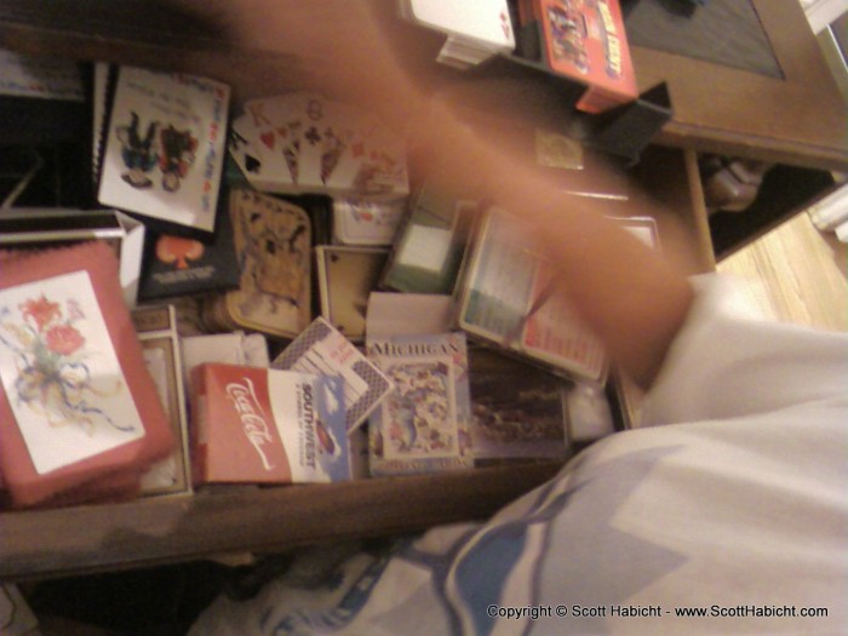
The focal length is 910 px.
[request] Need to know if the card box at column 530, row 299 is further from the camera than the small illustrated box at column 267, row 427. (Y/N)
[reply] Y
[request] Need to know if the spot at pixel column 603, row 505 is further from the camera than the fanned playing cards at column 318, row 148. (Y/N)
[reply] N
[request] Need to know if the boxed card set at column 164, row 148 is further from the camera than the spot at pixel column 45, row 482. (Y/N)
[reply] Y
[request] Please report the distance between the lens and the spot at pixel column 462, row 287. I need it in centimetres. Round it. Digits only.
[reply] 59
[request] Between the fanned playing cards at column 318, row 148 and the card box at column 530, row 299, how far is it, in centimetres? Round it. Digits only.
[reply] 17
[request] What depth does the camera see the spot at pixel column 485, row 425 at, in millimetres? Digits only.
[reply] 607
